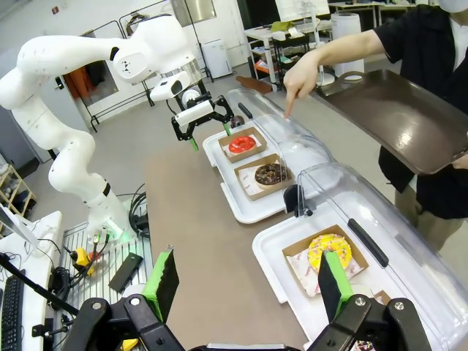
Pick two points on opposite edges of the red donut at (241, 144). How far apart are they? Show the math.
Real size ≈ 8.7 cm
Opposite edges: (228, 148), (253, 140)
Size in pixels = √((253 - 228)² + (148 - 140)²) = 26 px
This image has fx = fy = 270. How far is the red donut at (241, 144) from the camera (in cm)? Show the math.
Distance = focal length · real size / size in pixels = 270 · 8.7 / 26 = 90.3 cm
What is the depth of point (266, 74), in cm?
336.0
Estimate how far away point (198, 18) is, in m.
3.427
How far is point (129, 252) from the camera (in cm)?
88.2
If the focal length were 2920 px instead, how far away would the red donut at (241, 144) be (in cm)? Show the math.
Distance = focal length · real size / size in pixels = 2920 · 8.7 / 26 = 977.1 cm
